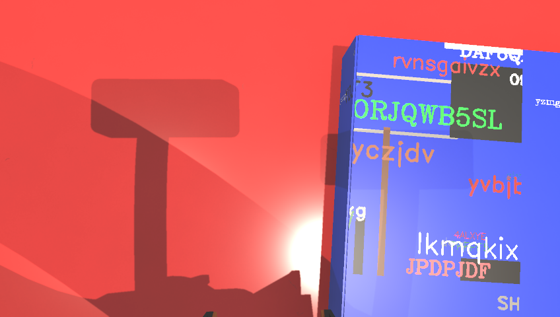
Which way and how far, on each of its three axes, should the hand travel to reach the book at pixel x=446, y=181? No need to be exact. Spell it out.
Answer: Right eight centimetres, up five centimetres and forward three centimetres
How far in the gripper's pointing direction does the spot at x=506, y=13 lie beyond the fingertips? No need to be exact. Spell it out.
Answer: Ten centimetres
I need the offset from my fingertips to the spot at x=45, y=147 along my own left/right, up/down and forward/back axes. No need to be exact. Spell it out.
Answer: Left twelve centimetres, up six centimetres and forward six centimetres
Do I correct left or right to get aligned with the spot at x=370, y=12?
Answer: Right
